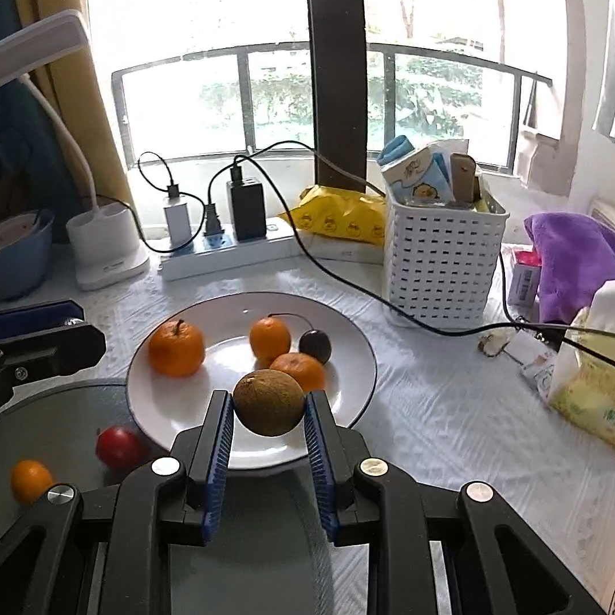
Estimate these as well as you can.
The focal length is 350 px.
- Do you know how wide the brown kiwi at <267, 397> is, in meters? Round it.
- 0.02 m
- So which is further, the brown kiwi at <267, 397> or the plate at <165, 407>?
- the plate
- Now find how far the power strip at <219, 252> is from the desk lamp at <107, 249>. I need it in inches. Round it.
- 6 in
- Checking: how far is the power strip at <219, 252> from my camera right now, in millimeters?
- 404 mm
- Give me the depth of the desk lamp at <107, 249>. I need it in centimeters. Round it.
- 43 cm
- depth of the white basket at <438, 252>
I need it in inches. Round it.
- 10 in
